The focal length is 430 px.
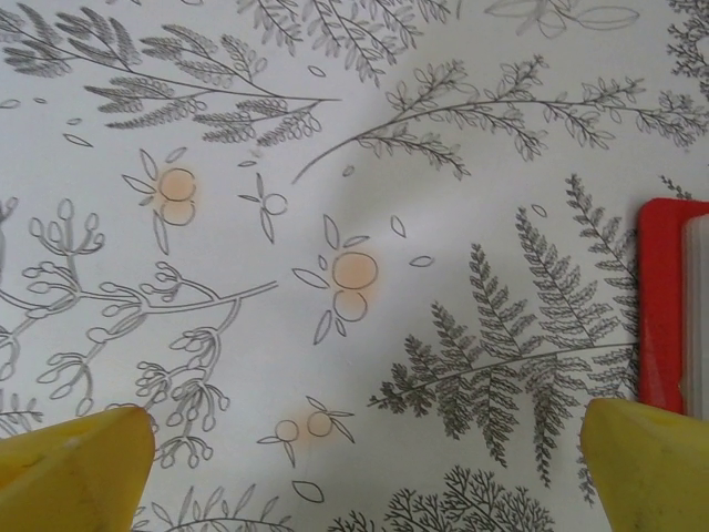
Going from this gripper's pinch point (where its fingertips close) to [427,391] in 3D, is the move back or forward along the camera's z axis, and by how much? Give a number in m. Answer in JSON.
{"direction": "forward", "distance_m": 0.027}

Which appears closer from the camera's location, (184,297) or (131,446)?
(131,446)

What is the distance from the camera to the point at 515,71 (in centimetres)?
13.6

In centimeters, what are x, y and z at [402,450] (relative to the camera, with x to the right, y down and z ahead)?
(1.2, 5.0, 11.8)

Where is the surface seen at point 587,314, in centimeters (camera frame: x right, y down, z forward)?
(6.7, 1.4, 12.5)

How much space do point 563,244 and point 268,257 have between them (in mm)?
87

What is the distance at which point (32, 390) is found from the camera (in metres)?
0.12

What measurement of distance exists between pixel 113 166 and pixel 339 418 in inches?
3.88

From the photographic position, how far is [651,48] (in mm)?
138

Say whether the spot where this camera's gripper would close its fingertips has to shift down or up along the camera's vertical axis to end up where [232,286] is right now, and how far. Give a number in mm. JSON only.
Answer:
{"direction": "up", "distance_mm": 29}

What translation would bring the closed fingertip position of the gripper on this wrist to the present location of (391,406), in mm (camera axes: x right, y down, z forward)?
(7, 4, 26)

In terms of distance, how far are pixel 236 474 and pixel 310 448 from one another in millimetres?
21

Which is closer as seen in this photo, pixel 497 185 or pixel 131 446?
pixel 131 446

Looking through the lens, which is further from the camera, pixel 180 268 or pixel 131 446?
pixel 180 268

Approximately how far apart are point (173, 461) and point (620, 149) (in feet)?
0.52

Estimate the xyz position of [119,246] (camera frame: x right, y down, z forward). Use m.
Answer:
(-0.069, -0.006, 0.124)

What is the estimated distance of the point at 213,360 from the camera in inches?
4.72

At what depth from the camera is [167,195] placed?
126mm

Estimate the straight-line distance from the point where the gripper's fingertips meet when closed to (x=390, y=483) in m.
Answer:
0.03

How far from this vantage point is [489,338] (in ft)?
0.40

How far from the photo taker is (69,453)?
0.232 feet

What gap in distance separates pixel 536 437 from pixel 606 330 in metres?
0.04

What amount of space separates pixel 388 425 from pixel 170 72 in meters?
0.12

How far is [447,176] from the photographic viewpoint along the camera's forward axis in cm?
13.0

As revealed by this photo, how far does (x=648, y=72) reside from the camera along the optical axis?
137 mm
